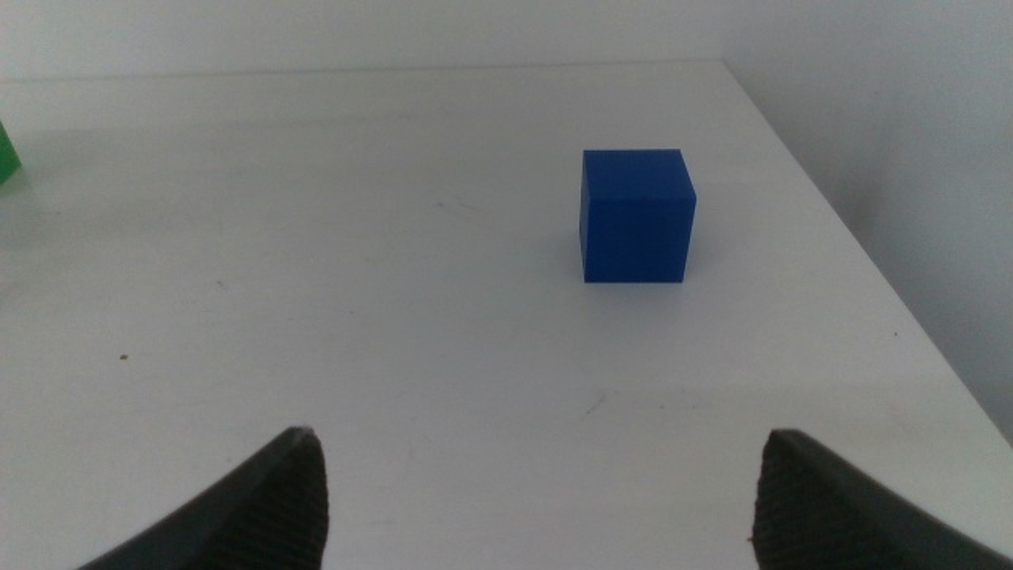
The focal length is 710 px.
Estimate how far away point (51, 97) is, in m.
0.56
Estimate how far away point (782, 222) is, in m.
0.41
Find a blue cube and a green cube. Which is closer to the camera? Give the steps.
Blue cube: pixel (638, 197), depth ~ 34.2 cm
Green cube: pixel (8, 157), depth ~ 46.2 cm
Depths: 34.2 < 46.2
Answer: blue cube
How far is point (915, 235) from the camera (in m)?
0.56
